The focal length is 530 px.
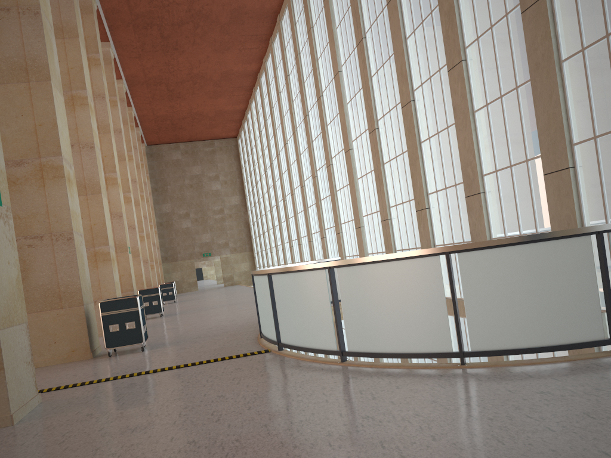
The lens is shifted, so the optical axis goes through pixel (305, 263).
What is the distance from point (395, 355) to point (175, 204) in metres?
56.0

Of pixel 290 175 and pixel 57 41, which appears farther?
pixel 290 175

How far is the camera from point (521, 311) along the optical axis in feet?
24.1

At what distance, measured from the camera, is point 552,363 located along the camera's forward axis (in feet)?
23.5

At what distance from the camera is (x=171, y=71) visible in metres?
39.8

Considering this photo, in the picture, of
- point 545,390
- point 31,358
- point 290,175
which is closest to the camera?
point 545,390

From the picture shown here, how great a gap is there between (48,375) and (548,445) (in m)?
11.5

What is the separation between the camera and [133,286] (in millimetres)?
27355

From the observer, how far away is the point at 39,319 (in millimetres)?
14200

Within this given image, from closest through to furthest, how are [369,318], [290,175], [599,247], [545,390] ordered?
[545,390]
[599,247]
[369,318]
[290,175]

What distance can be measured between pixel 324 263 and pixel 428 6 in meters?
10.3

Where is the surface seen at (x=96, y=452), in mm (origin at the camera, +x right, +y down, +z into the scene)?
(-2409, 2181, 6098)

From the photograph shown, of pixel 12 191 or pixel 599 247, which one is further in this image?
pixel 12 191

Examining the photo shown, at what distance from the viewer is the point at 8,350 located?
8284mm

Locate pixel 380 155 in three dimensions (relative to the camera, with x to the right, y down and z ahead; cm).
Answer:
(290, -415, 2025)

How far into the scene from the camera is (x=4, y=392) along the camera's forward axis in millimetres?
8000

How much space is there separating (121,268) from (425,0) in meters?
19.2

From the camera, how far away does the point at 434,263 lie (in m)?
7.80

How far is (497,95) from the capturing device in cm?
1277

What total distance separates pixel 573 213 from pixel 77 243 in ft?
40.9

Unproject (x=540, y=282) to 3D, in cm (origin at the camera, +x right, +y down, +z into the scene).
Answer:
(324, 27, 727)

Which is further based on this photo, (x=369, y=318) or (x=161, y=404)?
(x=369, y=318)

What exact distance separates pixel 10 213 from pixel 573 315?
365 inches
